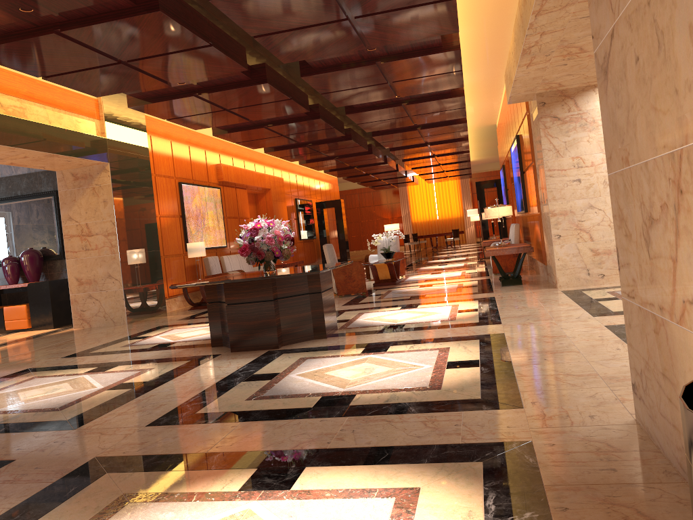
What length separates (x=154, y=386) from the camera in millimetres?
4918

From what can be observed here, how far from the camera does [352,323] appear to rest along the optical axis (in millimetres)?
7247

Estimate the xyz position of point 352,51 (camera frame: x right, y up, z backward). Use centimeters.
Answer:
(8, 234, -763)

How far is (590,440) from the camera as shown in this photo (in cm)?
270

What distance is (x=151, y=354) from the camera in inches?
260

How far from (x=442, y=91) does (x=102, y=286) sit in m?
6.72

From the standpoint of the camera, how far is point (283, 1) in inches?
219

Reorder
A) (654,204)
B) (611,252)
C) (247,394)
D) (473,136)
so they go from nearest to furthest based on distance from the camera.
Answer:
(654,204), (247,394), (611,252), (473,136)

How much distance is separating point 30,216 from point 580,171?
32.7 feet

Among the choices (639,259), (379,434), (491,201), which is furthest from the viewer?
(491,201)

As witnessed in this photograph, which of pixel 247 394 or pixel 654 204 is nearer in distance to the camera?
pixel 654 204

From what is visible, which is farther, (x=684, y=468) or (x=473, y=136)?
(x=473, y=136)

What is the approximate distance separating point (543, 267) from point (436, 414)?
7266 mm

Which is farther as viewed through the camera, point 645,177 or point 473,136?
point 473,136

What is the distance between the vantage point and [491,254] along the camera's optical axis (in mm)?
9221

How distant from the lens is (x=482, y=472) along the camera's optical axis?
2496 mm

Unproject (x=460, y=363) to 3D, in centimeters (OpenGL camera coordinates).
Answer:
(85, -96, -448)

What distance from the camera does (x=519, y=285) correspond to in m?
9.31

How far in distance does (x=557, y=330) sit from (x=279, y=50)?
4.31 m

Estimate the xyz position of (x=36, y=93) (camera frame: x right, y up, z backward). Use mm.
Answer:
(-4487, 2056, -8671)

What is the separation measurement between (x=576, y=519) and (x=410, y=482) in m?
0.69

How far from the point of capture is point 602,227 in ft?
26.9

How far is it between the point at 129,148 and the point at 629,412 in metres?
9.72
